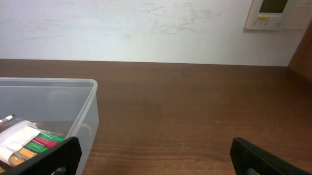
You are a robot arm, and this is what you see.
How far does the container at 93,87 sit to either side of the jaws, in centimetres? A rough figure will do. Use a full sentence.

With respect to the gripper tips, the lateral displacement of the container at 93,87 is 11 centimetres to the left.

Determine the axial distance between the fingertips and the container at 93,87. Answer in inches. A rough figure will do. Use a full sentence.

The axial distance from the jaws to the container at 93,87 is 7 inches.

